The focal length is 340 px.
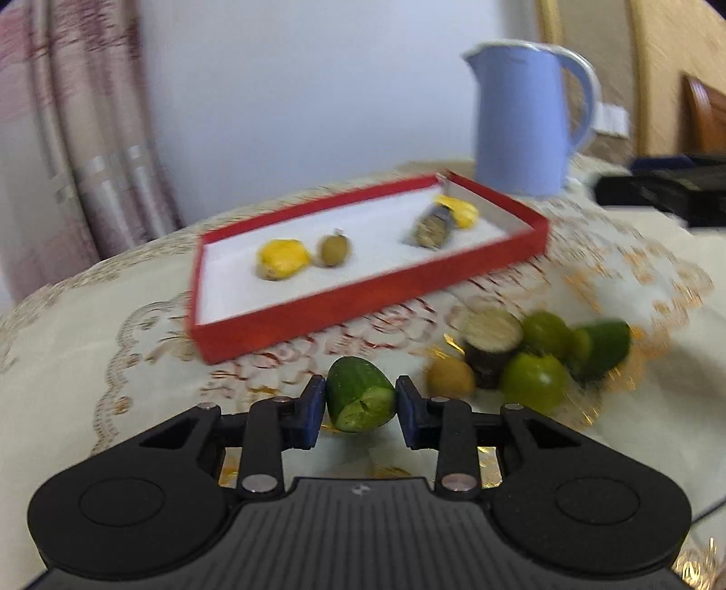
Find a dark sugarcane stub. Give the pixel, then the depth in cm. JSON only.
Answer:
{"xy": [492, 338], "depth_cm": 16.8}

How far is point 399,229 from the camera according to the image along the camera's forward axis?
14.07 inches

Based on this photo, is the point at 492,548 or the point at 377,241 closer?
the point at 492,548

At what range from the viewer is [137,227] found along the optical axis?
770 mm

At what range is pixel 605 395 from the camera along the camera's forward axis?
0.16m

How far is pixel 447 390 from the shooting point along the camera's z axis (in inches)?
6.51

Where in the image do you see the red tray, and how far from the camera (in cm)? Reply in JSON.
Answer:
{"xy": [362, 309], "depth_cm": 24.1}

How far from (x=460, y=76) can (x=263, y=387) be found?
104.7cm

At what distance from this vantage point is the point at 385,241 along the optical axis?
0.34 m

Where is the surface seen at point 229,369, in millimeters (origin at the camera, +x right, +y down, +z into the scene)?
(-89, 46, 215)

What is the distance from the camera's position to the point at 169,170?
1.03 metres

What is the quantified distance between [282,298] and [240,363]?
0.07 meters

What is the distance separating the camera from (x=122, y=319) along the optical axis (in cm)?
28.9

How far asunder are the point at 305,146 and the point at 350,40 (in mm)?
382

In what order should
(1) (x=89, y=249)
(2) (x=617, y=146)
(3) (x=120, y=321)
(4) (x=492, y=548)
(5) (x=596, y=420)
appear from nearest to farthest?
(4) (x=492, y=548) < (5) (x=596, y=420) < (3) (x=120, y=321) < (1) (x=89, y=249) < (2) (x=617, y=146)

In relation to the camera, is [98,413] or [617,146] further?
[617,146]

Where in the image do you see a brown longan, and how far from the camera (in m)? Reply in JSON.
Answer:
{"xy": [452, 379], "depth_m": 0.166}

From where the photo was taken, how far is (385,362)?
0.676ft

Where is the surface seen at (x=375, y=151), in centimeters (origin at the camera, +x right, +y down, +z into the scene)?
(4.6, -48.3, 101.9)

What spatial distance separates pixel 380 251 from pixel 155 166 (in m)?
0.99
